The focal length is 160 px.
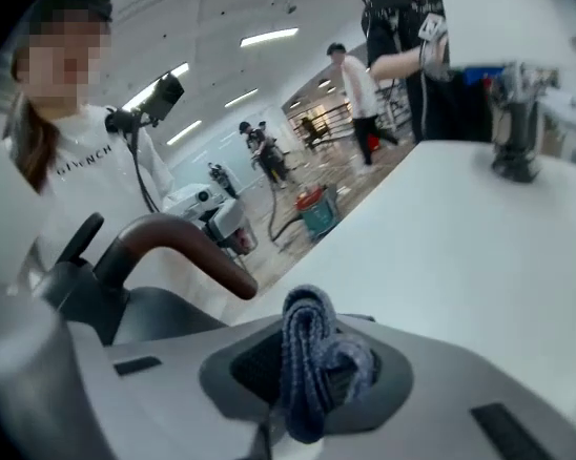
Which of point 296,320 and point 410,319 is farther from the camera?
point 410,319

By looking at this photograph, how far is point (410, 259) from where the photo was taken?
17.5 centimetres

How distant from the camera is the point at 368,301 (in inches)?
6.81

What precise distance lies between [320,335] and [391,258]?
0.182m

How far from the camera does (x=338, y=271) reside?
231mm

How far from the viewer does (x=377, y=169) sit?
79.53 inches

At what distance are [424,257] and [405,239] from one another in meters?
0.041

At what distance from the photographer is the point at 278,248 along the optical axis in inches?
76.05

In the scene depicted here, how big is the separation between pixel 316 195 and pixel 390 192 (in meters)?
1.158

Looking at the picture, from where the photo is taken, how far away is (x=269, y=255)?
193.3 centimetres

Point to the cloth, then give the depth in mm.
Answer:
(306, 331), 73 mm

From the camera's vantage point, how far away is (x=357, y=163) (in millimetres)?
2512

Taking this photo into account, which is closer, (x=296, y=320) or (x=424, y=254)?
(x=296, y=320)

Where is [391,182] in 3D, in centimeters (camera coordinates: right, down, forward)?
(23.7, -11.4, 31.4)

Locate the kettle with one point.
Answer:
[144, 311]

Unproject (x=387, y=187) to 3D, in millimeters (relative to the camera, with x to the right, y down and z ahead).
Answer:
(220, -98, 308)

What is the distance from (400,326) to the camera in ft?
0.429

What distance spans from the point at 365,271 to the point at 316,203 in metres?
1.269

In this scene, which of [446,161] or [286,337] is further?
[446,161]
